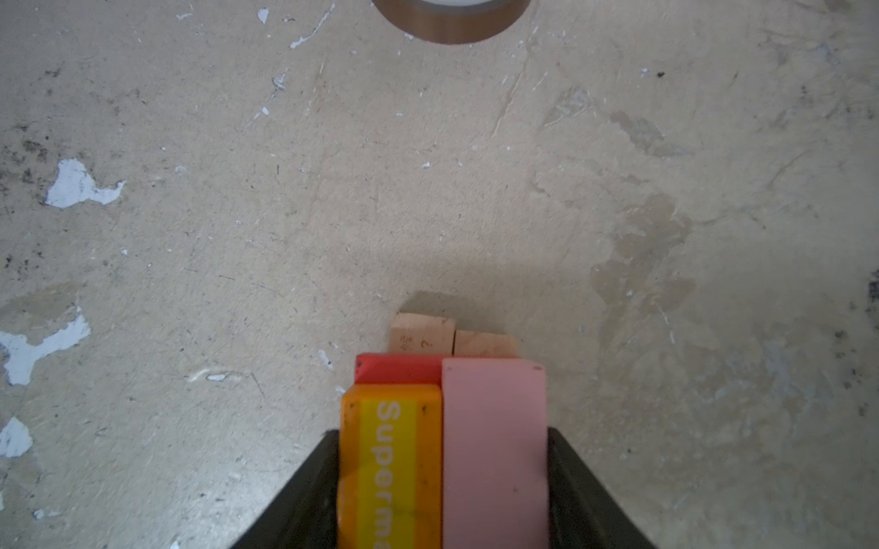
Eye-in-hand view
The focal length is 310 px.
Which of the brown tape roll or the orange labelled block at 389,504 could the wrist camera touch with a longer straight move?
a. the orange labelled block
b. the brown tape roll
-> b
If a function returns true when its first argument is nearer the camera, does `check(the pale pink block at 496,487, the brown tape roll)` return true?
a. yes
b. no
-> a
